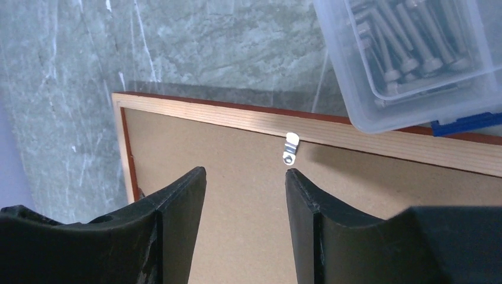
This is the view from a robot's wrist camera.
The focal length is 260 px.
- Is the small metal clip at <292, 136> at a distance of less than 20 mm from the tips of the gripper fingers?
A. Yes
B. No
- B
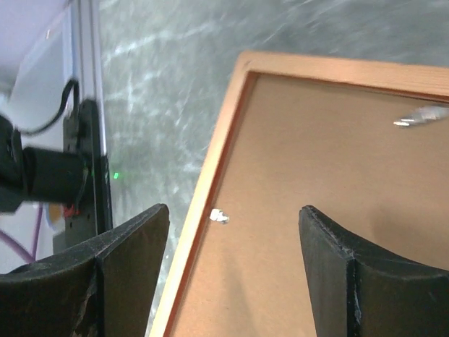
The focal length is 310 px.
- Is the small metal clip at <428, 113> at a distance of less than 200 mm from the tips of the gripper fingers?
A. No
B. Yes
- B
